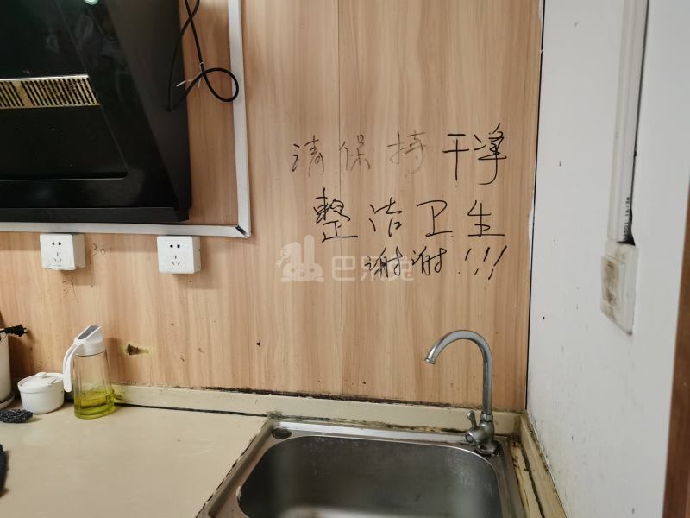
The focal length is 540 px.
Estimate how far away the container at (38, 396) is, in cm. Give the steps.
Endpoints: (18, 391), (64, 391)
True size ≈ 11.4 cm
Size in the image = 64 - 18 = 46 px
Distance = focal length · true size / size in the image = 540 · 11.4 / 46 = 133.8 cm
